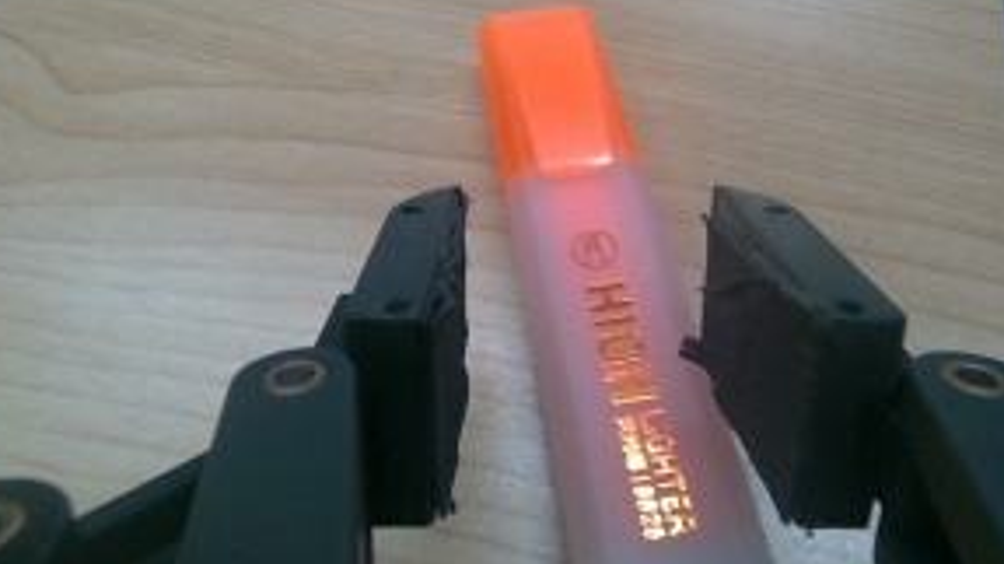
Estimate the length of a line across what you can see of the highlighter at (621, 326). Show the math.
Physical size ≈ 1.9 cm
Opposite edges: (532, 357), (681, 307)
Size in the image = √((681 - 532)² + (357 - 307)²) = 157 px
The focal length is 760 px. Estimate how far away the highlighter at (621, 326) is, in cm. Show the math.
Depth = focal length × physical size / size in the image = 760 × 1.9 / 157 = 9.2 cm
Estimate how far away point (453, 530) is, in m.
0.110
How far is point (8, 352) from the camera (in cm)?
12.7
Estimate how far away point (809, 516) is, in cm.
7.5
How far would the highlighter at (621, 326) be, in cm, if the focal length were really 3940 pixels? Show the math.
Depth = focal length × physical size / size in the image = 3940 × 1.9 / 157 = 47.7 cm
